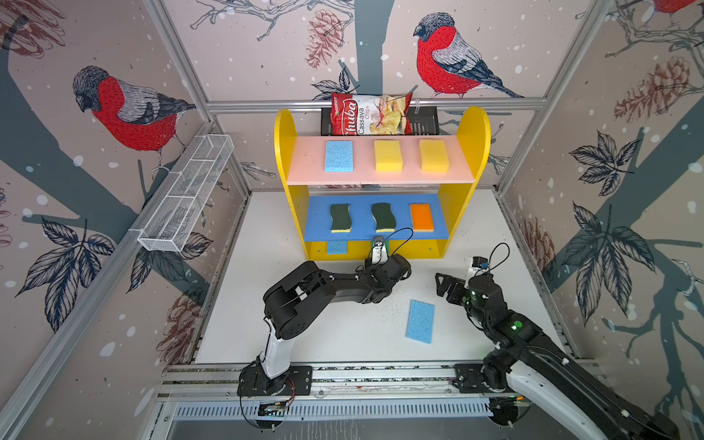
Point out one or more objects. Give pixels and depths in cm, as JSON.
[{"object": "orange sponge", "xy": [422, 215], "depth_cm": 93.3}, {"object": "black wire basket", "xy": [425, 122], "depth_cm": 95.6}, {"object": "red cassava chips bag", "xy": [352, 114], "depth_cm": 89.0}, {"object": "yellow shelf with coloured boards", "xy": [344, 194], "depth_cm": 125.5}]
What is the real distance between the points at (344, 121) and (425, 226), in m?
0.447
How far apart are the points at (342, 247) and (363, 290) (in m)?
0.383
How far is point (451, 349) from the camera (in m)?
0.806
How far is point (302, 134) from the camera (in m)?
1.034
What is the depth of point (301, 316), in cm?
48.3
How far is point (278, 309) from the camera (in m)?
0.492
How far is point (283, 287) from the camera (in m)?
0.518
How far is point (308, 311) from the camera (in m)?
0.485
